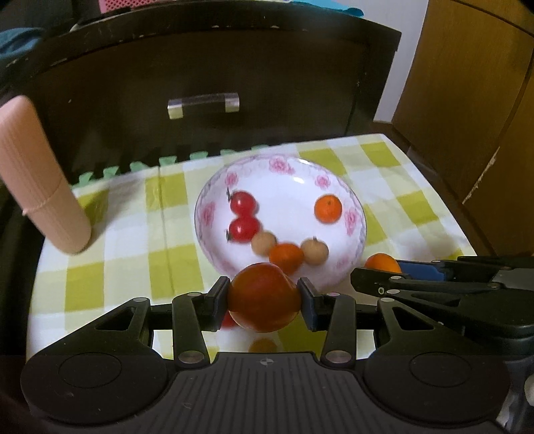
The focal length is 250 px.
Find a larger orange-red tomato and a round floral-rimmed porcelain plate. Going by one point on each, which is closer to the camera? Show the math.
Larger orange-red tomato: at (264, 300), depth ≈ 12.4 cm
Round floral-rimmed porcelain plate: at (286, 186), depth ≈ 30.9 cm
Depths: 12.4 < 30.9
Closer: larger orange-red tomato
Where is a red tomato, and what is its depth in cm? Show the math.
Location: (243, 228)
Opposite edges: (228, 229), (260, 229)
Span in the image = 260 - 228 = 32 px
Real span ≈ 3.3 cm
Distance from the camera = focal length × real span / span in the image = 250 × 3.3 / 32 = 25.8 cm
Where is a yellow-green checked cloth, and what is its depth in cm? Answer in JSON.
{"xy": [143, 250], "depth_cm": 25.2}
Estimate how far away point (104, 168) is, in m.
0.313
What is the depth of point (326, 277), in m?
0.230
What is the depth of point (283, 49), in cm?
25.3
